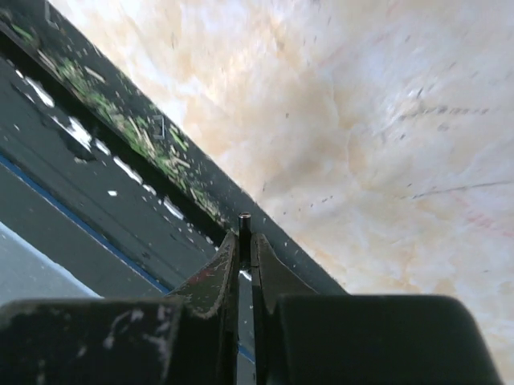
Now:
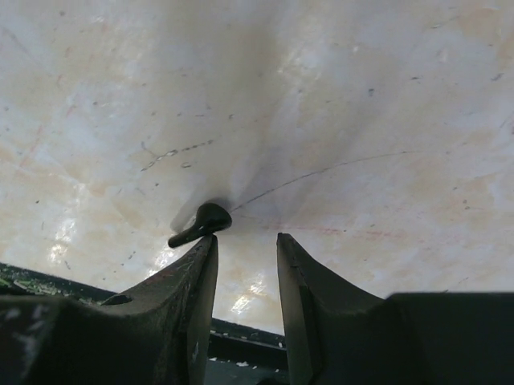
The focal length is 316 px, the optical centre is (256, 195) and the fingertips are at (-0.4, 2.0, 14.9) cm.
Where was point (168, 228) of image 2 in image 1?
[379, 185]
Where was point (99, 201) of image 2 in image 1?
[339, 134]
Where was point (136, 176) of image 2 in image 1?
[390, 121]
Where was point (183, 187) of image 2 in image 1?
[425, 148]
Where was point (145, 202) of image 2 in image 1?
[379, 150]
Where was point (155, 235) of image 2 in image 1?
[362, 187]
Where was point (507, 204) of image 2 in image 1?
out of view
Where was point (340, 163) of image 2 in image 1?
out of view
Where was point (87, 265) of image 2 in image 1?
[281, 194]
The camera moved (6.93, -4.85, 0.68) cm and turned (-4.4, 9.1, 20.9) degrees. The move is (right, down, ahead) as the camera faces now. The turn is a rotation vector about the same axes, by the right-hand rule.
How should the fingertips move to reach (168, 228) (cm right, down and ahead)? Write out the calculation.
Match in image 1: (379, 185)
Lens distortion: small
With the camera's turn undone = (379, 185) rotated by (4.4, -9.1, -20.9) degrees = (311, 129)
Parallax in x = 311 − 168 = 143 px
Pixels from centre = 311 − 256 = 55 px
Depth = (focal length × move right − pixels from centre × move ahead) / parallax = (316 × 6.93 − 55 × 0.68) / 143 = (2189.88 − 37.4) / 143 = 2152.48 / 143 = 15.1 cm
Right of the camera = (x − centre x) × depth / focal length = (168 − 256) × 15.1 / 316 = -4.2 cm
Down from the camera = (y − centre y) × depth / focal length = (228 − 195) × 15.1 / 316 = 1.6 cm
Offset = (right, down, depth) − fingertips = (-4.2, 1.6, 15.1) − (-0.4, 2.0, 14.9) = (-3.8, -0.4, 0.2) cm
Between the fingers? maybe
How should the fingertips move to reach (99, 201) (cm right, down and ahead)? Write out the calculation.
Match in image 1: (339, 134)
Lens distortion: small
With the camera's turn undone = (339, 134) rotated by (4.4, -9.1, -20.9) degrees = (258, 94)
Parallax in x = 258 − 99 = 159 px
Pixels from centre = 258 − 256 = 2 px
Depth = (focal length × move right − pixels from centre × move ahead) / parallax = (316 × 6.93 − 2 × 0.68) / 159 = (2189.88 − 1.36) / 159 = 2188.52 / 159 = 13.8 cm
Right of the camera = (x − centre x) × depth / focal length = (99 − 256) × 13.8 / 316 = -6.9 cm
Down from the camera = (y − centre y) × depth / focal length = (201 − 195) × 13.8 / 316 = 0.3 cm
Offset = (right, down, depth) − fingertips = (-6.9, 0.3, 13.8) − (-0.4, 2.0, 14.9) = (-6.5, -1.7, -1.1) cm
Between the fingers? no
